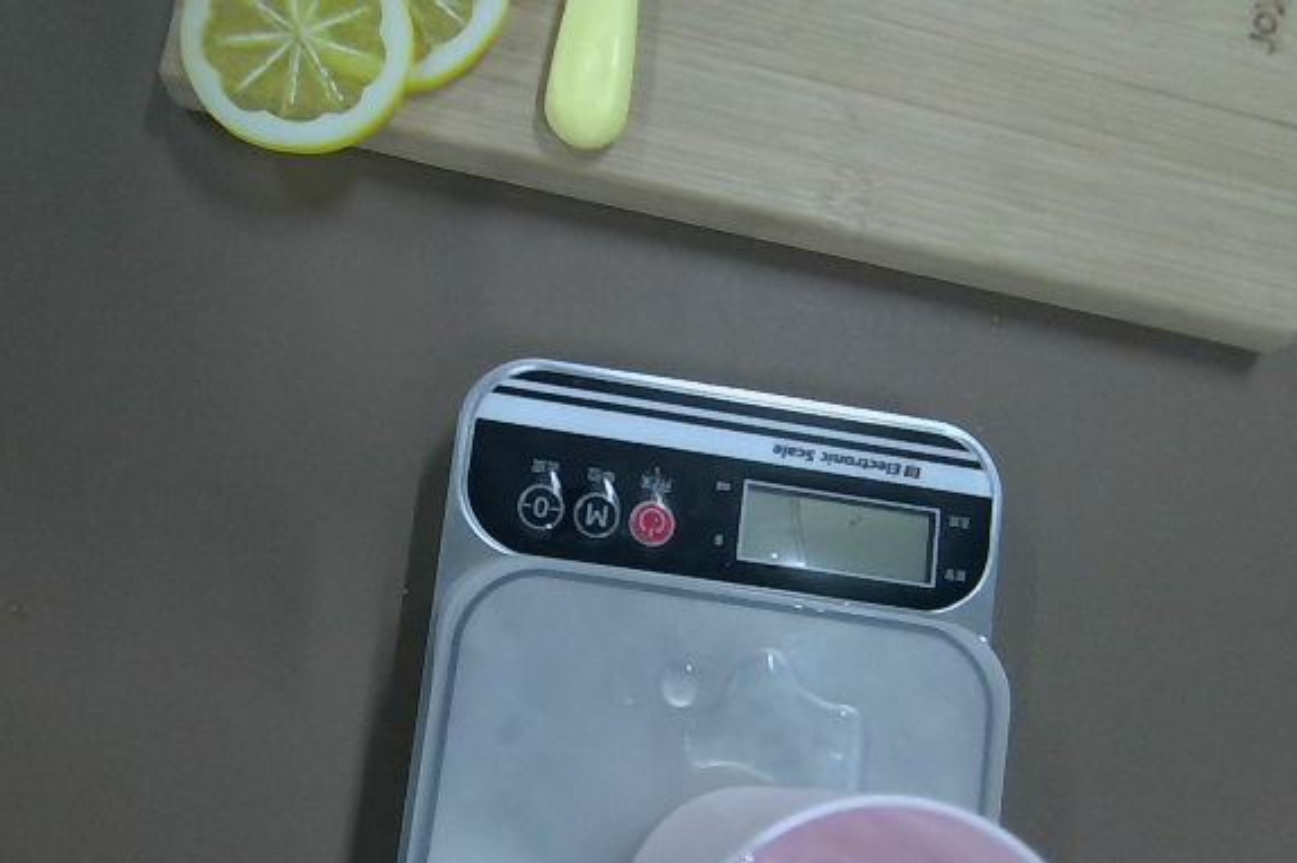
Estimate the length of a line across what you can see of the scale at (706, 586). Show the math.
True size ≈ 14.4 cm
Edge pixels: (420, 716), (1000, 793)
Size in the image = √((1000 − 420)² + (793 − 716)²) = 585 px
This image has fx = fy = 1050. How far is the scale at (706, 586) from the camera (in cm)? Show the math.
Distance from the camera = focal length × true size / size in the image = 1050 × 14.4 / 585 = 25.8 cm
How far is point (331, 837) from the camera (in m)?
0.28
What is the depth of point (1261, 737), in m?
0.31
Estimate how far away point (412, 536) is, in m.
0.28
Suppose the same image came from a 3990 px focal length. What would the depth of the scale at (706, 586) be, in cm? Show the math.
Distance from the camera = focal length × true size / size in the image = 3990 × 14.4 / 585 = 98.2 cm
